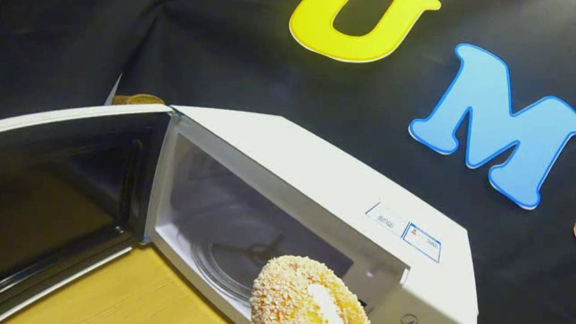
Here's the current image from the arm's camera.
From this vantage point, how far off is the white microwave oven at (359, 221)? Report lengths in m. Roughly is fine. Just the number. 0.23
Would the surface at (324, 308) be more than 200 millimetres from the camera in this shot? Nope
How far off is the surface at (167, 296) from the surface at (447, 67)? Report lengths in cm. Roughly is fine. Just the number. 67
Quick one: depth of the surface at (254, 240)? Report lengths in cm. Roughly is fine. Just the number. 44
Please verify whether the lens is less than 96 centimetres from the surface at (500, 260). Yep
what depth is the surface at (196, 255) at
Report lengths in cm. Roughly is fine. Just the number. 36
